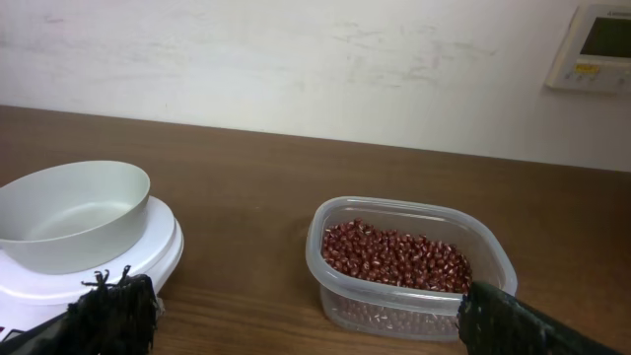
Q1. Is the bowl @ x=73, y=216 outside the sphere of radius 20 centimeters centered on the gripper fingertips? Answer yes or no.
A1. Yes.

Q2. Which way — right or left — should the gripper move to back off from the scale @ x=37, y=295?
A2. Right.

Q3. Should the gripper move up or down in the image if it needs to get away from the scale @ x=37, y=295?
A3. Up.

